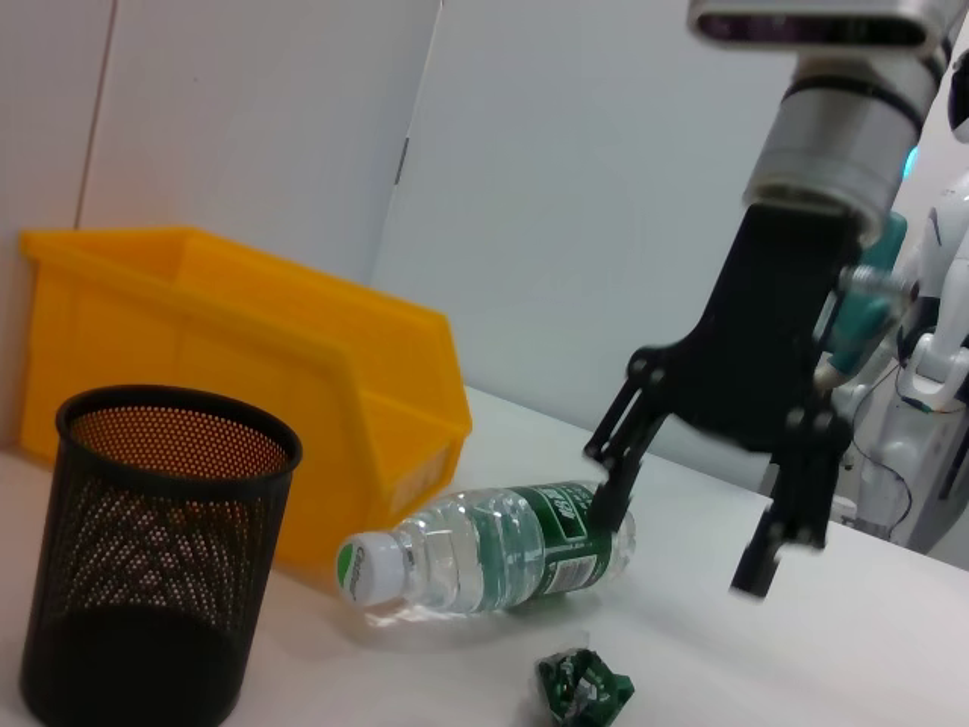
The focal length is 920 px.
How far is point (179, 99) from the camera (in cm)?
53.7
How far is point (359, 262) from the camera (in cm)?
85.4
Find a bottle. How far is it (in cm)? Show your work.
Pixel: (482, 549)
Edge pixels: (478, 491), (492, 609)
Apparent size = sqrt((492 - 478)^2 + (609 - 491)^2) = 119 px
True size ≈ 5.7 cm
Depth = focal length * true size / apparent size = 920 * 5.7 / 119 = 44.1 cm
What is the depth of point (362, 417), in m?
0.424
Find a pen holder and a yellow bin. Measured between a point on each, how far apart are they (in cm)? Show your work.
Pen holder: at (173, 477), depth ≈ 29.3 cm
Yellow bin: at (179, 306), depth ≈ 44.3 cm
Gap across the image ≈ 7.9 cm
Depth gap = 44.3 - 29.3 = 15.0 cm
Total distance = sqrt(gap across the image^2 + depth gap^2) = sqrt(7.9^2 + 15.0^2) = 17.0 cm
